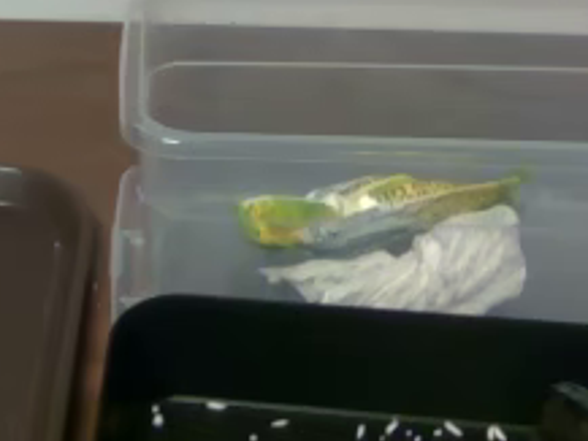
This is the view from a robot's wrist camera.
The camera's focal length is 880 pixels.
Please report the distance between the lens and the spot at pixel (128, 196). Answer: 40.7cm
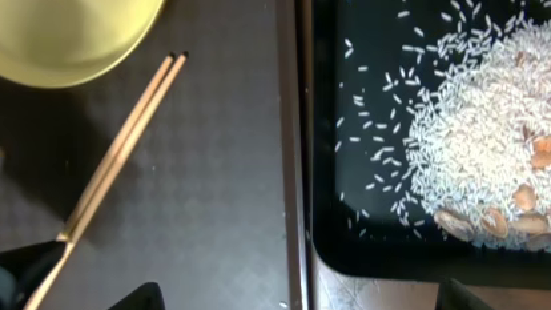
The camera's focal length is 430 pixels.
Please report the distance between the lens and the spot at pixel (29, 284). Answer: 25.3cm
